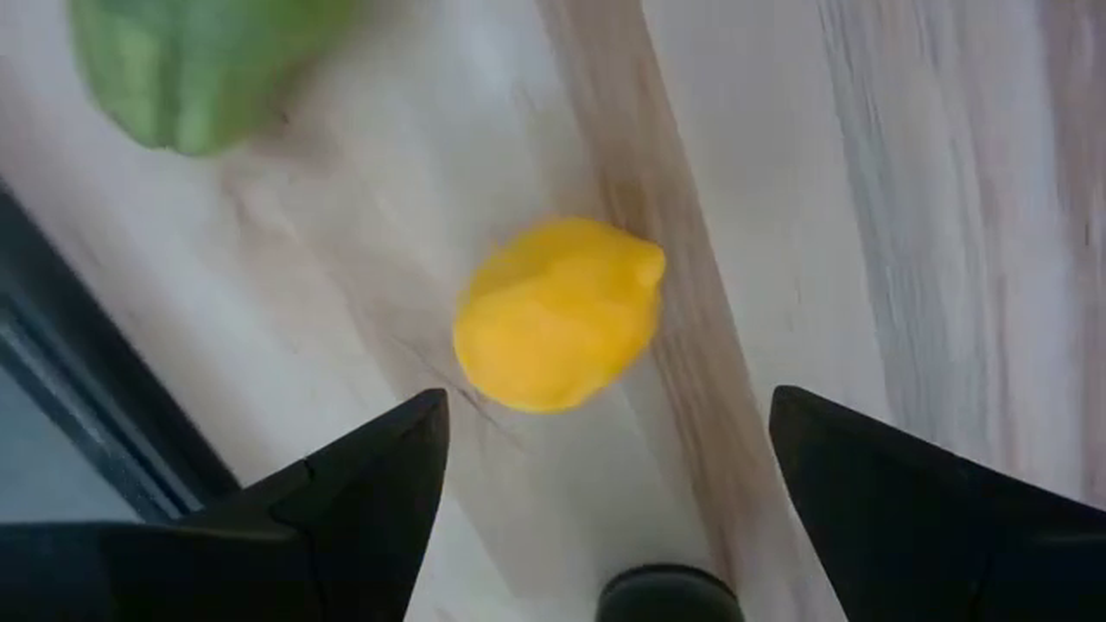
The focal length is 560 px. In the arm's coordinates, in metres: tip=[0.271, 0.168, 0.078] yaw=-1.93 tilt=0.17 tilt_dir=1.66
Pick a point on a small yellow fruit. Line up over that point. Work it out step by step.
Small yellow fruit: pixel (557, 315)
Where the gripper would land: (621, 320)
Gap right in the image: about -0.017 m
Gap up in the image: about 0.001 m
Image right, in the arm's axes = (cos(yaw), sin(yaw)) = (cos(-1.93), sin(-1.93)) = (-0.352, -0.936)
Image up, in the arm's axes = (-sin(yaw), cos(yaw)) = (0.936, -0.352)
Move = gap right * image right + gap up * image up = -0.017 * (-0.352, -0.936) + 0.001 * (0.936, -0.352) = (0.007, 0.016) m
Goal = tip + move = (0.271, 0.168) + (0.007, 0.016) = (0.278, 0.184) m
Length of the move = sqrt(0.007^2 + 0.016^2) = 0.017 m
Lined up to begin with (within 0.02 m)? 0.017 < 0.02, so yes
